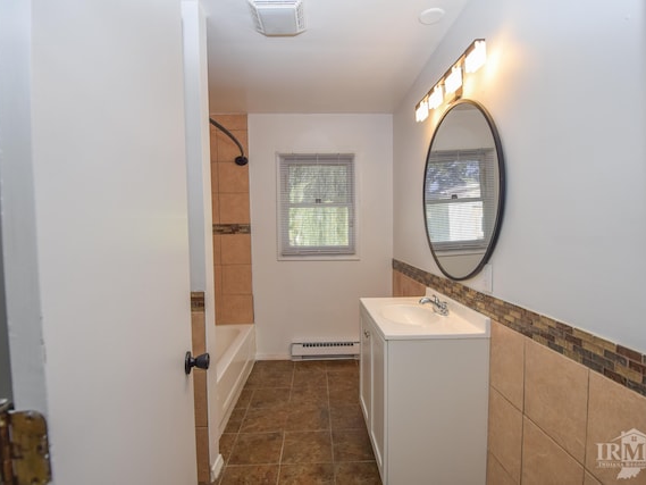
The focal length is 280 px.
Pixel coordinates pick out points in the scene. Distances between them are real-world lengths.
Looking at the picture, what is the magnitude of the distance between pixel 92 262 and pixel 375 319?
48.5 inches

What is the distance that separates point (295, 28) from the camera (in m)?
1.52

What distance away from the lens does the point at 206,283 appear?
1418mm

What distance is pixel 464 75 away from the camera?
1.37 m

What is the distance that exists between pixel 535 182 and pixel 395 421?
1136 mm

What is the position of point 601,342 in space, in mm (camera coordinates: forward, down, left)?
(764, 270, -753)

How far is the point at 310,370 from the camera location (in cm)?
261

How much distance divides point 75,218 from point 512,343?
1374 mm

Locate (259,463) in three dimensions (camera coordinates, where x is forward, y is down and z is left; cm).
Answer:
(159, 125, 36)

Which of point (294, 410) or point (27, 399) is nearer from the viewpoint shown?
point (27, 399)

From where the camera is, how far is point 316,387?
2.32 m

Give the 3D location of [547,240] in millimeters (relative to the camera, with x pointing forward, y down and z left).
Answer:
(932, -8, -743)

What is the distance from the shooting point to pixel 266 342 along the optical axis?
2829 millimetres

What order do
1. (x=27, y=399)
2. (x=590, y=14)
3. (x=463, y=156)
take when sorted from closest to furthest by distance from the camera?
(x=27, y=399)
(x=590, y=14)
(x=463, y=156)

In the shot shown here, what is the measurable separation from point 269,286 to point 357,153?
5.21 ft

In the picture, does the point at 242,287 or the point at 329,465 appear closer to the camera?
the point at 329,465

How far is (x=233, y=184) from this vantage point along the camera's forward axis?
2.77 m

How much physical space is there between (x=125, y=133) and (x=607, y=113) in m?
1.16

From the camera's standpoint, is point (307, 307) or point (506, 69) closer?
point (506, 69)

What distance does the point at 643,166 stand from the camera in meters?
0.67

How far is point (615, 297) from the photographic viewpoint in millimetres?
731

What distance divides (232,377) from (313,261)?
1244 mm

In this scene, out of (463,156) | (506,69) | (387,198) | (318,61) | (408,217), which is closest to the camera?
(506,69)
